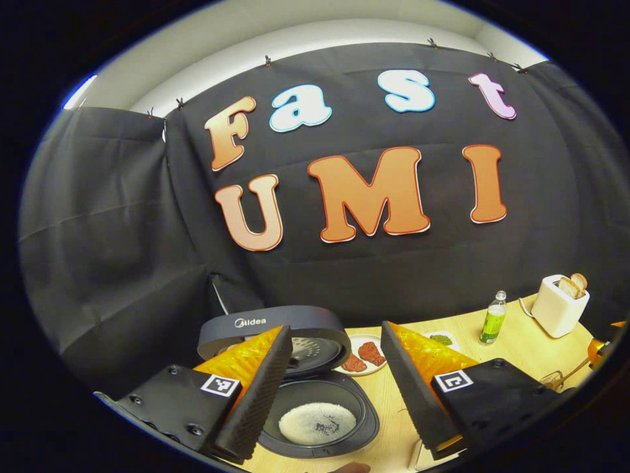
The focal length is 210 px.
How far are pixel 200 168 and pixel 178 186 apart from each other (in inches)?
6.19

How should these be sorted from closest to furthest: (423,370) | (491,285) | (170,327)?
(423,370)
(491,285)
(170,327)

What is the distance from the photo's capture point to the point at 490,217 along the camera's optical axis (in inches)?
20.40

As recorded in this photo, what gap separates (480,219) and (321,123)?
64.9 centimetres

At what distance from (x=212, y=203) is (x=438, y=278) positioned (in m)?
1.017

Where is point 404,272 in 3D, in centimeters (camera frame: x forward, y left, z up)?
(63.8, -29.4, -13.7)

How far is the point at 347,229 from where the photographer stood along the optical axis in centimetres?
66.2

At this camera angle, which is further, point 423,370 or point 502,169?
point 502,169

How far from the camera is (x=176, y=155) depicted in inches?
34.04

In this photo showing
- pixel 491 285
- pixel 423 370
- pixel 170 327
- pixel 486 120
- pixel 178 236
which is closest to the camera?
pixel 423 370

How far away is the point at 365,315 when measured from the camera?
2.385 feet

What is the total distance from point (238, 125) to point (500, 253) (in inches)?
46.31

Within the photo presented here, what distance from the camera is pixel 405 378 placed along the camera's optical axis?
77 millimetres

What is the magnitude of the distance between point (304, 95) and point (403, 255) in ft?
2.452

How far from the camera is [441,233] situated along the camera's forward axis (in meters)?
0.576

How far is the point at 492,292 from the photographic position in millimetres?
571

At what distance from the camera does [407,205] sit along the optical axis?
58.8cm

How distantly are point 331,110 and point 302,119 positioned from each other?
110 millimetres

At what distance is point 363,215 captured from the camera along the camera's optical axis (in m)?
0.634

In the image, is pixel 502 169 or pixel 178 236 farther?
pixel 178 236

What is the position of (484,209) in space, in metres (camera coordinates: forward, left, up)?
(0.519, -0.552, 0.103)

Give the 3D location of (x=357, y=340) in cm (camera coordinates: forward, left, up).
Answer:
(63.8, -14.1, -41.1)

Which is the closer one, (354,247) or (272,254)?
(354,247)
